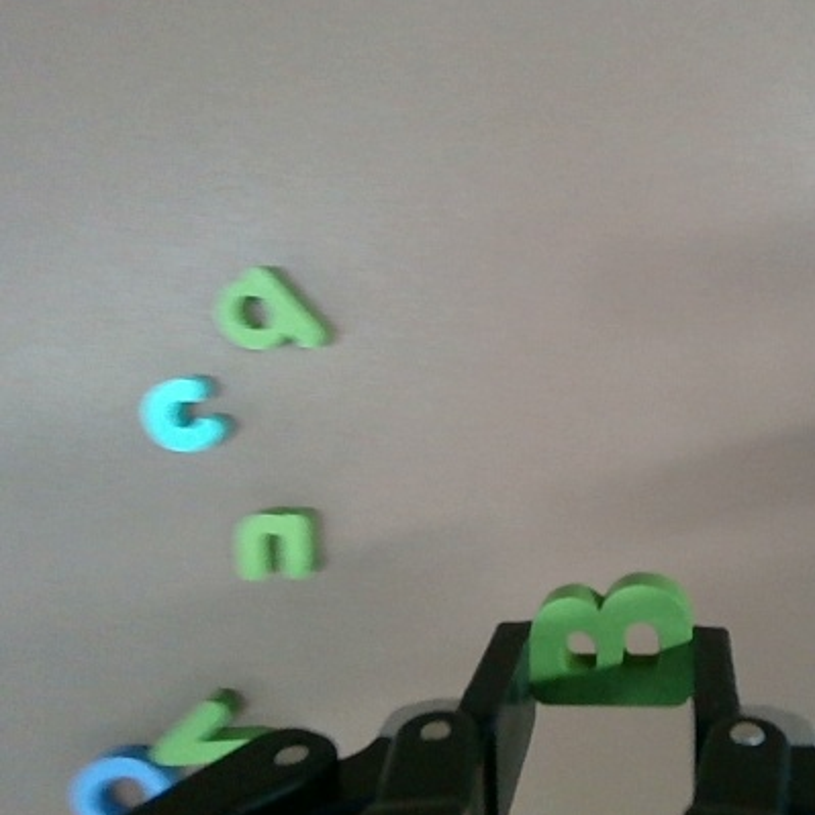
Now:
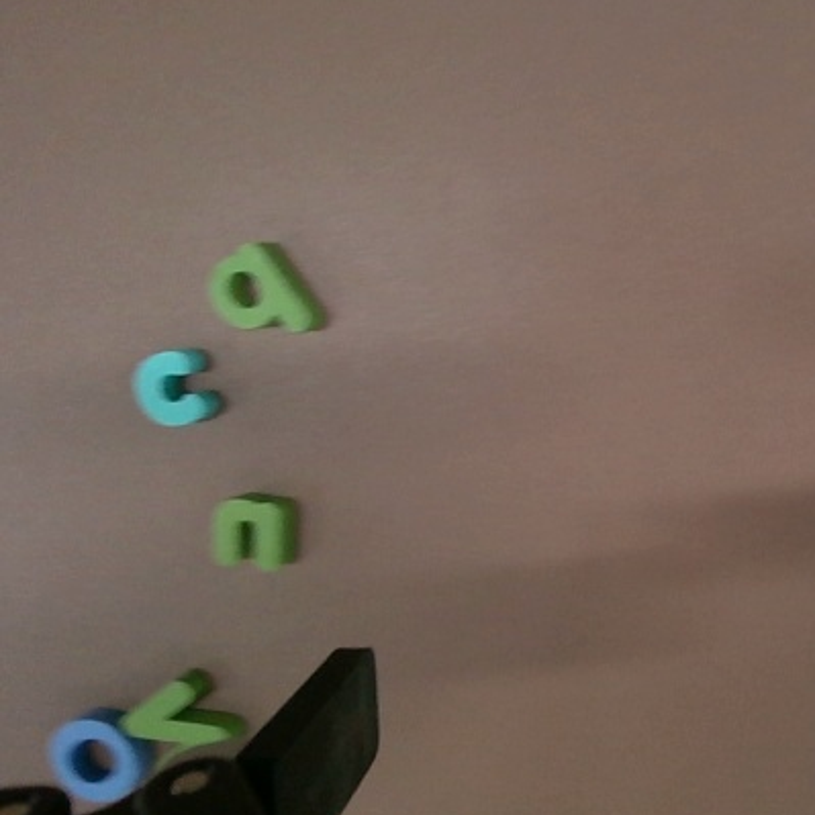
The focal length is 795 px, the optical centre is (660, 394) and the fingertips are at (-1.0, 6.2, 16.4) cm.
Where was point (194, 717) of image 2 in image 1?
[228, 735]
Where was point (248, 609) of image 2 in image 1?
[274, 622]
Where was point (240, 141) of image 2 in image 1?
[235, 172]
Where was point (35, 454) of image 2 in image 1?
[36, 496]
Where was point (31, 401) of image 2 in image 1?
[28, 443]
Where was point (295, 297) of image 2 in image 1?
[305, 315]
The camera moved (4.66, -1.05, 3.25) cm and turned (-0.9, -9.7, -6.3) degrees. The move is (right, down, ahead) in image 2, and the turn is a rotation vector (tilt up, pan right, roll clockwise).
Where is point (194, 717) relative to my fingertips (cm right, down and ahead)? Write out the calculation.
Match in image 1: (228, 735)
Lens distortion: small
Corrected for the turn = (228, 735) rotated by (0.9, 9.7, 6.3) degrees = (360, 657)
Parallax in x = 360 - 194 = 166 px
Pixels from centre = 360 - 660 = -300 px
Depth = (focal length * move right - pixels from centre * move ahead) / parallax = (795 * 4.66 - (-300) * 3.25) / 166 = (3704.7 - (-975)) / 166 = 4679.7 / 166 = 28.2 cm
Right of the camera ≈ -16.7 cm
Down from the camera ≈ 11.6 cm
From the fingertips = (right, down, depth) - fingertips = (-16.7, 11.6, 28.2) - (-1.0, 6.2, 16.4) = (-15.7, 5.4, 11.8) cm
If I closed now, would that point be between the fingertips? no
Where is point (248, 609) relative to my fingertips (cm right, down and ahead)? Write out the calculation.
Match in image 1: (274, 622)
Lens distortion: small
Corrected for the turn = (274, 622) rotated by (0.9, 9.7, 6.3) degrees = (410, 561)
Parallax in x = 410 - 248 = 162 px
Pixels from centre = 410 - 660 = -250 px
Depth = (focal length * move right - pixels from centre * move ahead) / parallax = (795 * 4.66 - (-250) * 3.25) / 162 = (3704.7 - (-812.5)) / 162 = 4517.2 / 162 = 27.9 cm
Right of the camera ≈ -14.7 cm
Down from the camera ≈ 7.6 cm
From the fingertips = (right, down, depth) - fingertips = (-14.7, 7.6, 27.9) - (-1.0, 6.2, 16.4) = (-13.7, 1.4, 11.5) cm
If I closed now, would that point be between the fingertips? no
